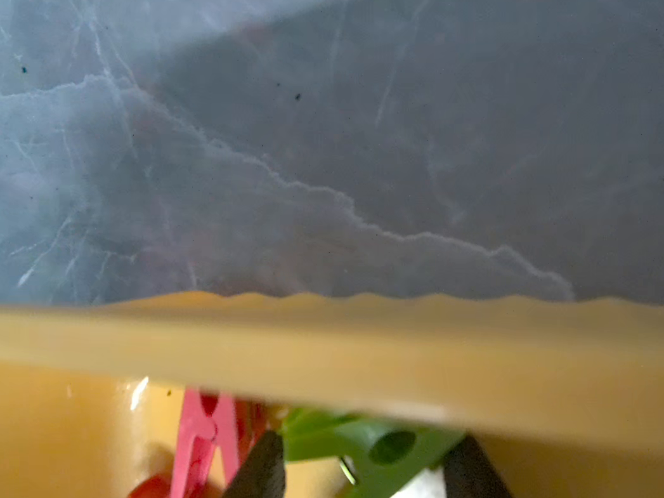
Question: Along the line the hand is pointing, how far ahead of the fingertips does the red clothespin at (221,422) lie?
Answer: Something like 1.1 centimetres.

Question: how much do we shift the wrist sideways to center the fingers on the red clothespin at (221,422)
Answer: Close to 3.3 centimetres to the left.

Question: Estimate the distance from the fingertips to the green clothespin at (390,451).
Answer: About 1.0 centimetres.

